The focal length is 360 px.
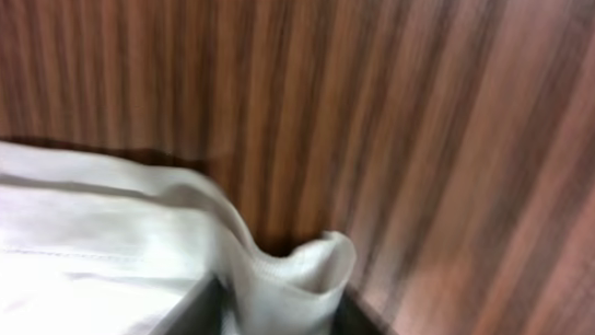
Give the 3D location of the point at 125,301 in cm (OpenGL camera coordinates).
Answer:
(-4.8, -3.7, -9.6)

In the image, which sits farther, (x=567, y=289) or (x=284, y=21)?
(x=567, y=289)

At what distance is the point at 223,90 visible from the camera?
0.249 ft

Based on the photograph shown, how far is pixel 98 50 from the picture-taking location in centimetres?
7.3

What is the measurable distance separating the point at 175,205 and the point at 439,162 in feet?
0.205

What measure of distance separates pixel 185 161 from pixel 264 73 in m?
0.028

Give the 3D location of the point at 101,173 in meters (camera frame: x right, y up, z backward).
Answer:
(-0.046, -0.001, -0.081)

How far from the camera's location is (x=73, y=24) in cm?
7.0

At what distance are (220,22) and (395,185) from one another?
5.3 cm

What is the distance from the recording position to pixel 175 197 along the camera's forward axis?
83 millimetres

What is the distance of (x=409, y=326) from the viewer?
0.337 ft

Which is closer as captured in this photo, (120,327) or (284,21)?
(284,21)

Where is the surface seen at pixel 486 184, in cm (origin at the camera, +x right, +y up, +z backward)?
(4.4, -0.4, -8.6)

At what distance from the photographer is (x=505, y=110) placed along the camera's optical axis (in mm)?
79

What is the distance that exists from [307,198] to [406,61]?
0.123 feet

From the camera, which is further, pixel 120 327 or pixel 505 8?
pixel 120 327

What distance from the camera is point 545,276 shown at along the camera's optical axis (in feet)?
0.316

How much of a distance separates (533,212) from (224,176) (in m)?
0.075

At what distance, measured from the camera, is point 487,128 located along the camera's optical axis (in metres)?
0.080

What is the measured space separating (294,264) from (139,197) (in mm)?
41

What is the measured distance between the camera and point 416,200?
87 millimetres
